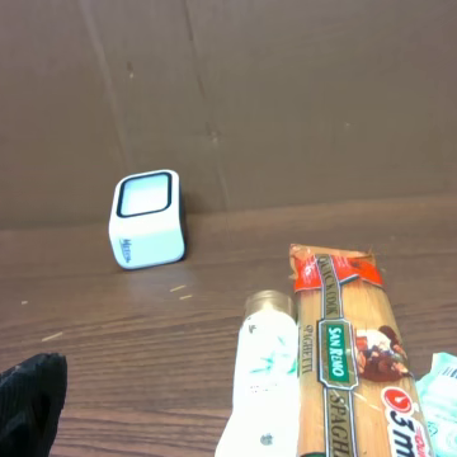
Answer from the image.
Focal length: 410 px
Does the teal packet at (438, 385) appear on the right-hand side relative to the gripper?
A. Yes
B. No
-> A. Yes
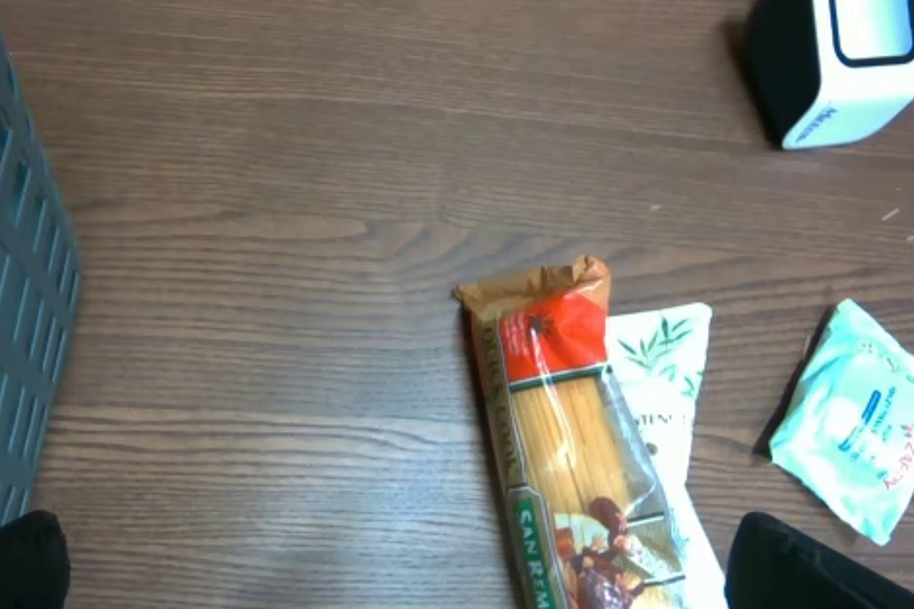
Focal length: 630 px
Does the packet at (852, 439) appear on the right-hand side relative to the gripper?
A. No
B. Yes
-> B. Yes
